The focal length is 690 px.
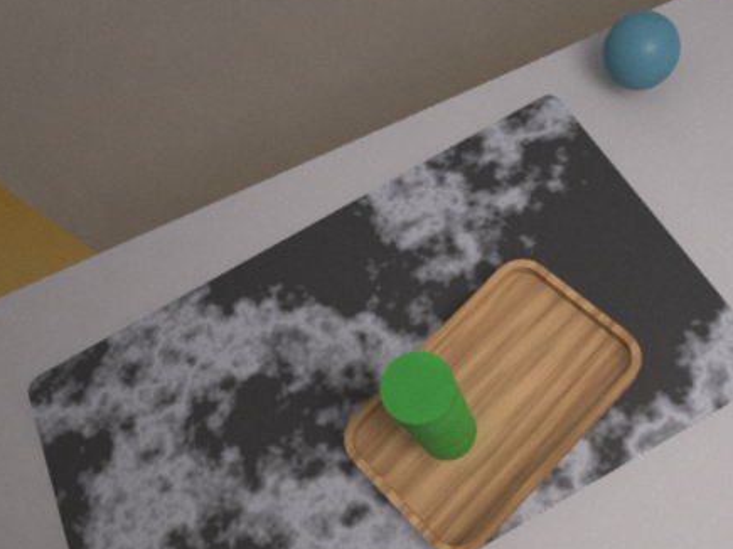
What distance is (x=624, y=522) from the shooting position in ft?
1.00

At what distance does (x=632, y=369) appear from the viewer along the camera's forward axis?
0.32 meters

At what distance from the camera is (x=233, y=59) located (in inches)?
30.02

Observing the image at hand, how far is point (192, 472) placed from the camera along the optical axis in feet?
1.20

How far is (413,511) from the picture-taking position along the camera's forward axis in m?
0.33

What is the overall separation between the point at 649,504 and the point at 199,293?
26.8cm

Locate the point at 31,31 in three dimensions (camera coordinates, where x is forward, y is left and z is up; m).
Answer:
(0.665, 0.306, 0.223)

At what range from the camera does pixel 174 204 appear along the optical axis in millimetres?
928

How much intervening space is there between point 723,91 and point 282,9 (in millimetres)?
482

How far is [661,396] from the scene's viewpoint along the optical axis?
32.0 cm

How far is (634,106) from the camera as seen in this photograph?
0.39 metres

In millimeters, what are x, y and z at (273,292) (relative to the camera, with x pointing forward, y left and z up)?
(398, 53, -10)
